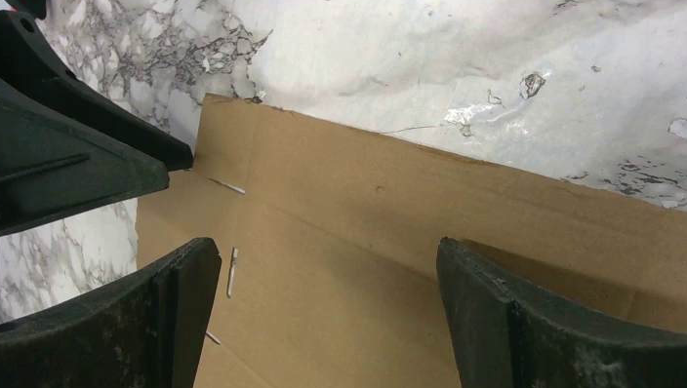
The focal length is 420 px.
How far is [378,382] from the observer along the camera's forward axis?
0.571 feet

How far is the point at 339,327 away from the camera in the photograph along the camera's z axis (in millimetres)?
186

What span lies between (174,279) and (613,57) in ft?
0.446

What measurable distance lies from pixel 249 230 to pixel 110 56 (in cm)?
21.3

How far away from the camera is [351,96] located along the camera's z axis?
180 millimetres

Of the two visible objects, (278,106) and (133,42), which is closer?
(278,106)

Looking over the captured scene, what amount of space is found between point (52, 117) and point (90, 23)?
0.740ft

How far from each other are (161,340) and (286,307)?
10.9cm

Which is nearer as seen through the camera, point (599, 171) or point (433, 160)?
point (599, 171)

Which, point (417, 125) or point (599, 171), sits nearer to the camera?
point (599, 171)

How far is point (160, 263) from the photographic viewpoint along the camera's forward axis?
115mm

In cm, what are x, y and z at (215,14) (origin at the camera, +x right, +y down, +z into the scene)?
(-7.3, -10.3, 24.0)

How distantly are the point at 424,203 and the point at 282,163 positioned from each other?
3.11 inches

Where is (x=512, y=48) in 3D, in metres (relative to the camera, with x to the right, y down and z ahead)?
(0.055, -0.047, 0.137)

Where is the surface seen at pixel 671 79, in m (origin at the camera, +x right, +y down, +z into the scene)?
(0.087, -0.030, 0.111)

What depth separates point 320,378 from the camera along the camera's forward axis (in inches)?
7.65

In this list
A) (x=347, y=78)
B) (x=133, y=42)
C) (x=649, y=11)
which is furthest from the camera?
(x=133, y=42)

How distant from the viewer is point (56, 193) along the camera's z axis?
0.629 ft

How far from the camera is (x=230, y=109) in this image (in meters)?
0.233

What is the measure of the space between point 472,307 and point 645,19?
9.1cm

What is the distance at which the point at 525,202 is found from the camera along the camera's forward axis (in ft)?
0.447

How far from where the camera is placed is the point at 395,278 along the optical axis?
167 mm

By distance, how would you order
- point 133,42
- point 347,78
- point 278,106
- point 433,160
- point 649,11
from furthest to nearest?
point 133,42
point 278,106
point 347,78
point 433,160
point 649,11
